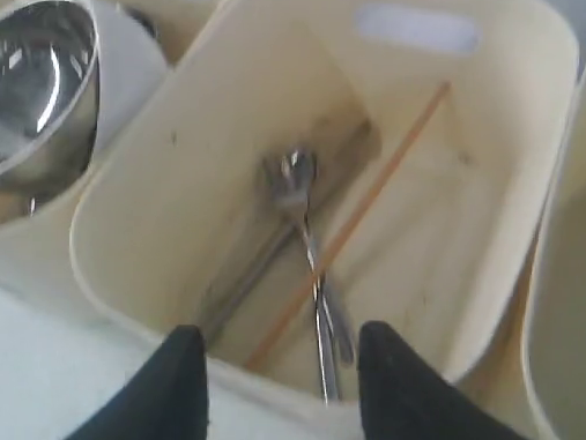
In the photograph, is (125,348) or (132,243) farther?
(125,348)

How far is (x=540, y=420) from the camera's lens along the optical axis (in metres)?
0.197

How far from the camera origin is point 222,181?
339 millimetres

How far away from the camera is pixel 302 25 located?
0.353m

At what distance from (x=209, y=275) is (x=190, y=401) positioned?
0.239 meters

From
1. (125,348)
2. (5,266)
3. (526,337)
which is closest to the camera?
(526,337)

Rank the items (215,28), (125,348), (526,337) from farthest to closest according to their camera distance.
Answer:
(125,348), (215,28), (526,337)

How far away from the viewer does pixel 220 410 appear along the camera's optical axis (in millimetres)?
337

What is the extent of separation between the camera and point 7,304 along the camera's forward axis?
380 millimetres

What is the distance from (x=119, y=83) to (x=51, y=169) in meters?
0.051

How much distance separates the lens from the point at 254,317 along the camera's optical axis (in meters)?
0.347

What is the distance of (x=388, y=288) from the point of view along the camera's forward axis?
34.6 centimetres

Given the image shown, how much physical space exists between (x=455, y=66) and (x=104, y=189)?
0.216 metres

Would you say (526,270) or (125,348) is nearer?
(526,270)

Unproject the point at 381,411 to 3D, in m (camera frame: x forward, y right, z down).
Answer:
(0.102, 0.016, 0.034)

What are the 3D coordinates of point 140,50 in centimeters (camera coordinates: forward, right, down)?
(28.4, -7.7, -8.5)

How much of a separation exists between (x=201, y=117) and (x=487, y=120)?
17.1 cm

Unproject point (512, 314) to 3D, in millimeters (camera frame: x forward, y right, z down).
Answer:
(218, 82, 35)

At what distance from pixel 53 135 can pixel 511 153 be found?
0.829ft

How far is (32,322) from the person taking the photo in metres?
0.372

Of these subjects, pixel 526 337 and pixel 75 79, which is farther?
pixel 75 79

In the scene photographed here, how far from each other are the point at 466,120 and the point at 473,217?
0.061 metres

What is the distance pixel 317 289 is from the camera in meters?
0.347
